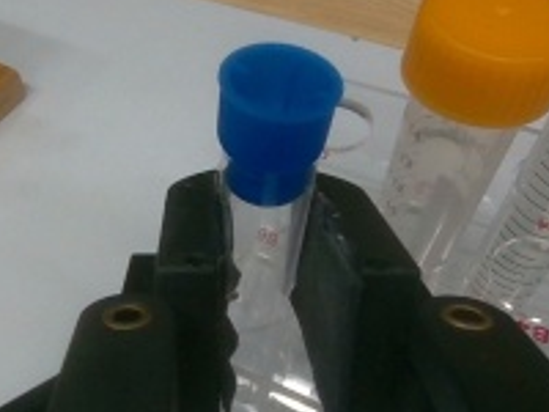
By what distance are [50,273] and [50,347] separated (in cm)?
2.7

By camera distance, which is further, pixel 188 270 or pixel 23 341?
pixel 23 341

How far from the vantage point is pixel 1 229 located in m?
0.205

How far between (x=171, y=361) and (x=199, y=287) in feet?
0.042

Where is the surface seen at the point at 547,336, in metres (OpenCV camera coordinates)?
(0.082, 0.039, 0.192)

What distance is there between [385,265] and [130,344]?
0.107 ft

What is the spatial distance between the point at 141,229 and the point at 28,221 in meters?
0.042

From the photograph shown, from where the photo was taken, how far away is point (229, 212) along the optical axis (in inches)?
3.10

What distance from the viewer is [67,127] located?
0.238 meters

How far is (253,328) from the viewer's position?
92mm

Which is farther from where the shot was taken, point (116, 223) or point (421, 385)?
point (116, 223)

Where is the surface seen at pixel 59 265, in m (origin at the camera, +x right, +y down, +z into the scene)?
(-0.073, 0.020, 0.196)

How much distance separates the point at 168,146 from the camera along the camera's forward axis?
0.232 meters

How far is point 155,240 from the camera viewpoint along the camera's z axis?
204 millimetres

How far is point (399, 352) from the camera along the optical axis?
7.9 centimetres

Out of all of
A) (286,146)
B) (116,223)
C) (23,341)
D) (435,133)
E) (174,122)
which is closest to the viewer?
(286,146)

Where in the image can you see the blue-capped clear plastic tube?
(270, 179)

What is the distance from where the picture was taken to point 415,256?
97mm
